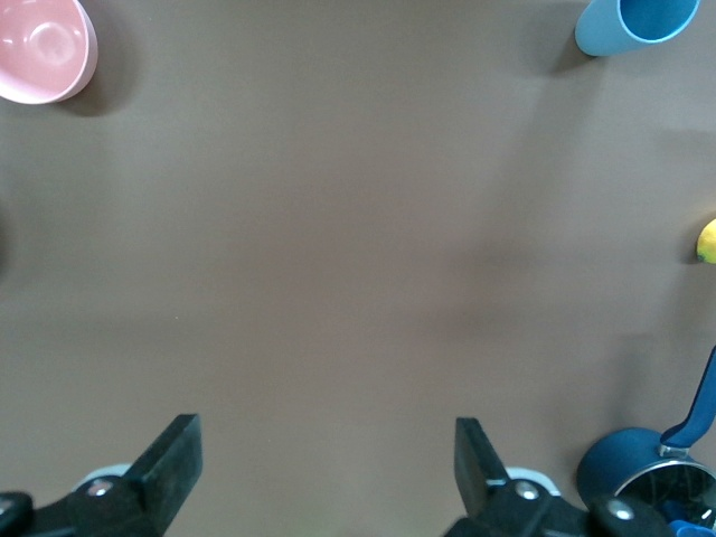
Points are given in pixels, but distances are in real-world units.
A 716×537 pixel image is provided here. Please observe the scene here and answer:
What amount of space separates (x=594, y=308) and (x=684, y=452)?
214 millimetres

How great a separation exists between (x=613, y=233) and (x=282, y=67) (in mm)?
465

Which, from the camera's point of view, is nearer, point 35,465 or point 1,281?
point 1,281

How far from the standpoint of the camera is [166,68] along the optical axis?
19.76 inches

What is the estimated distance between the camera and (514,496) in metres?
0.102

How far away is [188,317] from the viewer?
22.52 inches

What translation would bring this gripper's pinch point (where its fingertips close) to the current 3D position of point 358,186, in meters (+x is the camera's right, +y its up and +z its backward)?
(0.008, 0.164, -0.374)

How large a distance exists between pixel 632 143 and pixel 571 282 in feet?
0.615

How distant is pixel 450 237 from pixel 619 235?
0.730 ft

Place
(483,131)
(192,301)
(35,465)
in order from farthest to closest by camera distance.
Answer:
1. (35,465)
2. (192,301)
3. (483,131)

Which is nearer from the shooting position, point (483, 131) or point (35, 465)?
point (483, 131)

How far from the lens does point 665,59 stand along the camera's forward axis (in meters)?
0.512

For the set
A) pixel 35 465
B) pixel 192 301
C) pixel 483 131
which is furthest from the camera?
pixel 35 465

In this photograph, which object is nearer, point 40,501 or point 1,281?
point 1,281

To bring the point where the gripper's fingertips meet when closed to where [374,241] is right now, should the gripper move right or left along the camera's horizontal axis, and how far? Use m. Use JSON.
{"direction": "right", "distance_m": 0.028}

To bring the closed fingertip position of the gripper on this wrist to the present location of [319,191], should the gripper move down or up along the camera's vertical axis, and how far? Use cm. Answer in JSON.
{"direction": "up", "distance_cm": 15.7}

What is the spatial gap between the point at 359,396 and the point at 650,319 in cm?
41.5

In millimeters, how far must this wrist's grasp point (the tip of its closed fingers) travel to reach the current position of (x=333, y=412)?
469

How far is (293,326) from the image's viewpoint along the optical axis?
1.895ft

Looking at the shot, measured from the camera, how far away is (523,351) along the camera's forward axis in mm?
596

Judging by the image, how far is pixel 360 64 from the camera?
50.5cm

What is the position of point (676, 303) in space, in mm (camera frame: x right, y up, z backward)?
(430, -46, -585)

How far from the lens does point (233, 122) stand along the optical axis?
0.517 meters

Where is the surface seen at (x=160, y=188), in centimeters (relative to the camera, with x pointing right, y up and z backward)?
(-24.8, 10.1, -53.3)

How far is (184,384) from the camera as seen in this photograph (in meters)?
0.595

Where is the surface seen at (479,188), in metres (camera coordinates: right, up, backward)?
(0.148, 0.103, -0.542)

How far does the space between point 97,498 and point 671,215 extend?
2.174 feet
